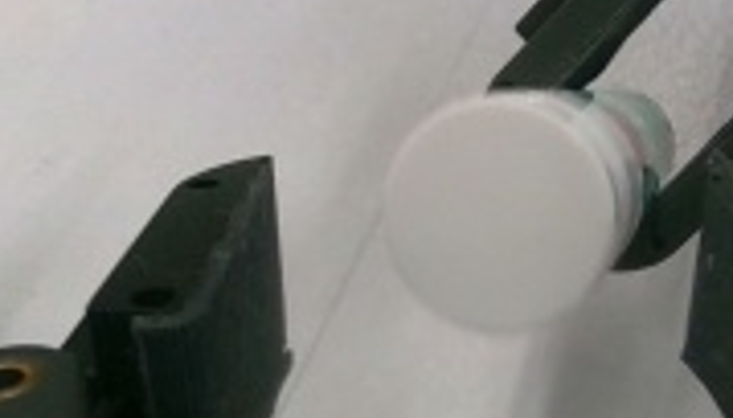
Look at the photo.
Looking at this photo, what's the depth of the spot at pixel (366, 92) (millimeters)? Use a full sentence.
The z-distance from the camera to the spot at pixel (366, 92) is 251 millimeters.
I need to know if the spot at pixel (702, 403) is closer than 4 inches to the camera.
No
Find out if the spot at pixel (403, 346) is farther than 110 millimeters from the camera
Yes
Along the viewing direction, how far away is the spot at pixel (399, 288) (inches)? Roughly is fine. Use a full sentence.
The spot at pixel (399, 288) appears at a camera distance of 8 inches.
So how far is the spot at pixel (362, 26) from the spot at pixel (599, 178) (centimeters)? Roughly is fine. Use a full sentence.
The segment joining the spot at pixel (362, 26) and the spot at pixel (599, 178) has a length of 17 centimeters.
